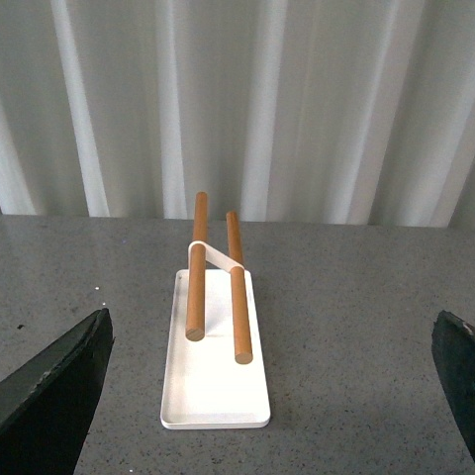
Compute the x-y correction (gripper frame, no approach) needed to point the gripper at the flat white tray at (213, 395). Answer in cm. left by 2.8 cm, down by 26.4 cm
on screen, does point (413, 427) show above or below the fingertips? below
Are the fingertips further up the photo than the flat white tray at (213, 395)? yes
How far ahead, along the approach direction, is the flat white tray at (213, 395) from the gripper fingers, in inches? approximately 7.6 in
